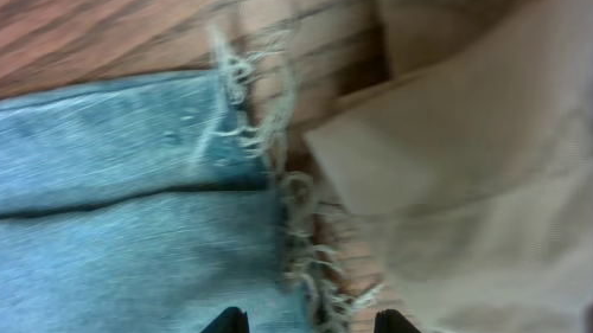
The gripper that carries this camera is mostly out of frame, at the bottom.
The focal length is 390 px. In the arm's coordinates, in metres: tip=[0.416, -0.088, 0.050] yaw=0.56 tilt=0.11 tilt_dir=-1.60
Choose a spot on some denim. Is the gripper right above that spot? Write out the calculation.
Denim: at (108, 236)
Spot straight below the gripper: (319, 209)
Gap right in the image ≈ -0.085 m
Gap up in the image ≈ -0.017 m
Image right, in the arm's axes = (cos(yaw), sin(yaw)) = (cos(0.56), sin(0.56)) = (0.847, 0.531)
Image up, in the arm's axes = (-sin(yaw), cos(yaw)) = (-0.531, 0.847)
Move = gap right * image right + gap up * image up = -0.085 * (0.847, 0.531) + (-0.017) * (-0.531, 0.847) = (-0.063, -0.060) m
New position = tip + move = (0.416, -0.088) + (-0.063, -0.060) = (0.353, -0.148) m
Length of the move = sqrt((-0.063)^2 + (-0.060)^2) = 0.087 m
Lined up (within 0.02 m)? 0.087 >= 0.02, so no
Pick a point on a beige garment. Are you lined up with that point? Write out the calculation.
Beige garment: at (464, 160)
Spot straight below the gripper: (319, 209)
Gap right in the image ≈ 0.030 m
Gap up in the image ≈ 0.045 m
Image right, in the arm's axes = (cos(yaw), sin(yaw)) = (cos(0.56), sin(0.56)) = (0.847, 0.531)
Image up, in the arm's axes = (-sin(yaw), cos(yaw)) = (-0.531, 0.847)
Move = gap right * image right + gap up * image up = 0.030 * (0.847, 0.531) + 0.045 * (-0.531, 0.847) = (0.002, 0.054) m
New position = tip + move = (0.416, -0.088) + (0.002, 0.054) = (0.418, -0.034) m
Length of the move = sqrt(0.002^2 + 0.054^2) = 0.054 m
Lined up (within 0.02 m)? 0.054 >= 0.02, so no
